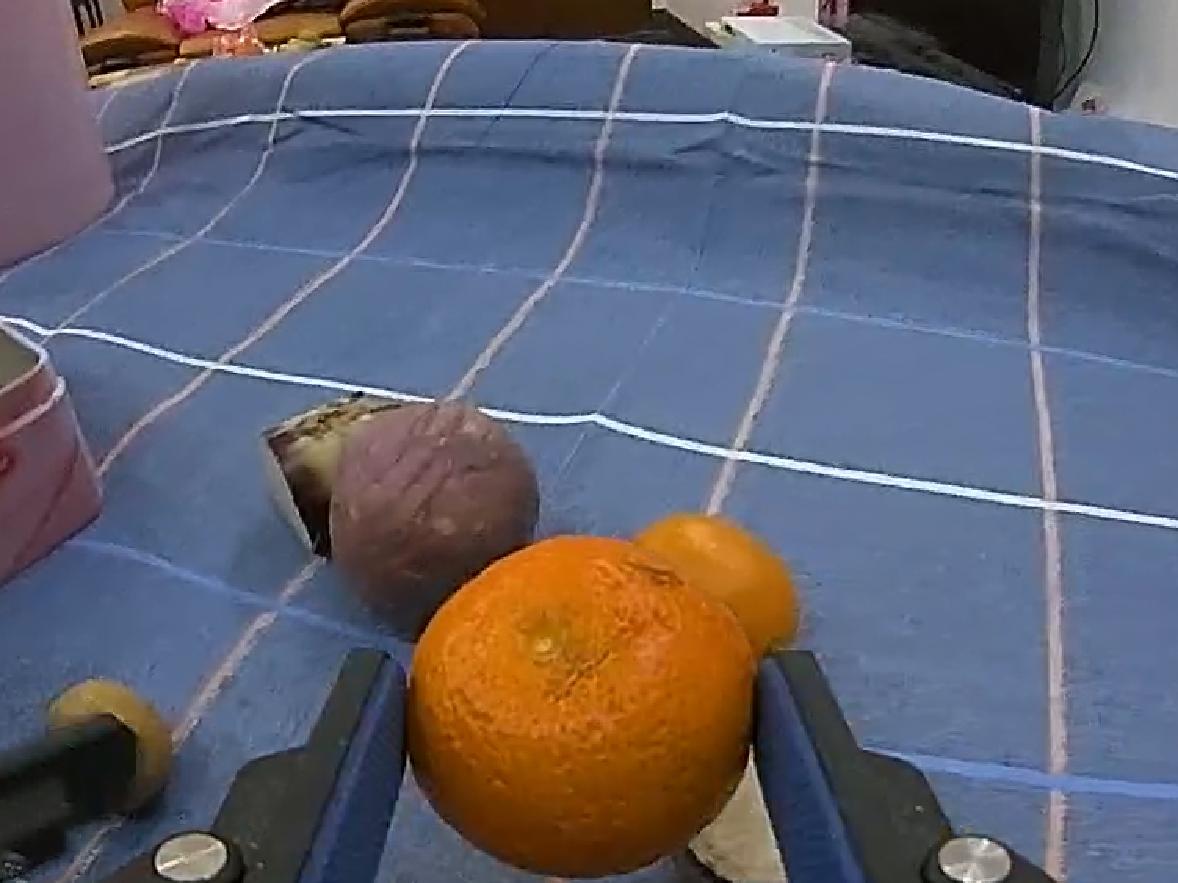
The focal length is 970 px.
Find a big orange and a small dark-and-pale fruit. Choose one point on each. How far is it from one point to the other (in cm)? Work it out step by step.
Big orange: pixel (583, 706), depth ≈ 10.7 cm
Small dark-and-pale fruit: pixel (740, 875), depth ≈ 13.1 cm
Gap across the image ≈ 4.2 cm
Depth gap = 13.1 − 10.7 = 2.4 cm
Total distance = √(gap across the image² + depth gap²) = √(4.2² + 2.4²) = 4.8 cm
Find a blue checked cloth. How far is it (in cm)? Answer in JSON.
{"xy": [1112, 320], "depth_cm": 31.1}
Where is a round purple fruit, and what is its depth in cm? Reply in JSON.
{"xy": [431, 515], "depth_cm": 19.1}
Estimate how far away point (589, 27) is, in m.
4.27
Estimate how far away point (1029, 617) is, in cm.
20.4
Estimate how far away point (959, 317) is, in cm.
32.2
